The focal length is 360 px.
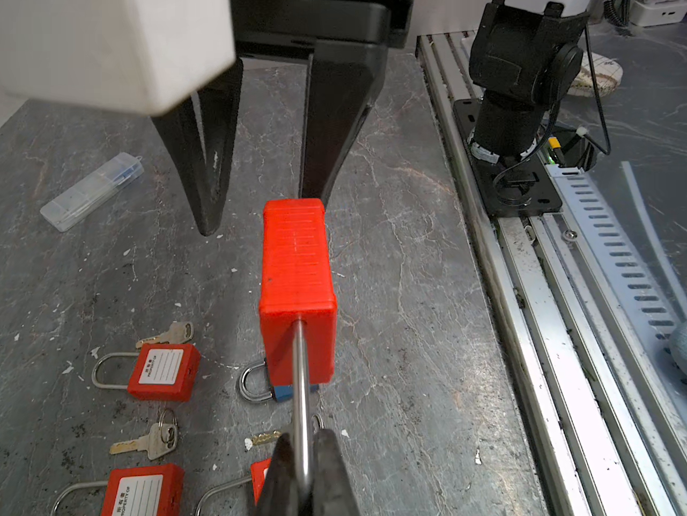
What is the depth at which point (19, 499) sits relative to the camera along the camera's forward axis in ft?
0.794

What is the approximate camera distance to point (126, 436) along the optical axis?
0.876 feet

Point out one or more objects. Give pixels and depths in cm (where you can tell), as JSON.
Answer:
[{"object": "long shackle", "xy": [301, 378], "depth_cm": 8.6}, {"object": "clear plastic case", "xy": [94, 193]}]

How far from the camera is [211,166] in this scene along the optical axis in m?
0.155

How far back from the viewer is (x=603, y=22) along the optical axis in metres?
0.619

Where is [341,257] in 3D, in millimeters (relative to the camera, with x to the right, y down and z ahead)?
(-4, -1, 364)

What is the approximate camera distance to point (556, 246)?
1.185 ft

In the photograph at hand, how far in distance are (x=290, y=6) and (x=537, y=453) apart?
0.952 feet

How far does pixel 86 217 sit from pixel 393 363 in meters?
0.395

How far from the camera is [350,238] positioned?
14.94 inches

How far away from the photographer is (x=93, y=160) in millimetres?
485

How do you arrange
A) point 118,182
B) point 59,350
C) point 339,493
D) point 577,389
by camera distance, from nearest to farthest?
point 339,493 → point 577,389 → point 59,350 → point 118,182

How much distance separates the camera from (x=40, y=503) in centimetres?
24.1

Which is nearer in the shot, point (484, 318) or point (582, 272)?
point (484, 318)

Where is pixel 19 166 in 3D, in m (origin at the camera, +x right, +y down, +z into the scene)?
(-0.479, -0.126, 0.484)

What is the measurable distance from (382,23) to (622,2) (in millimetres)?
710

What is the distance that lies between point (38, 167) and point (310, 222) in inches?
22.74

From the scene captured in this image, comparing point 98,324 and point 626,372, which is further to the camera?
point 98,324
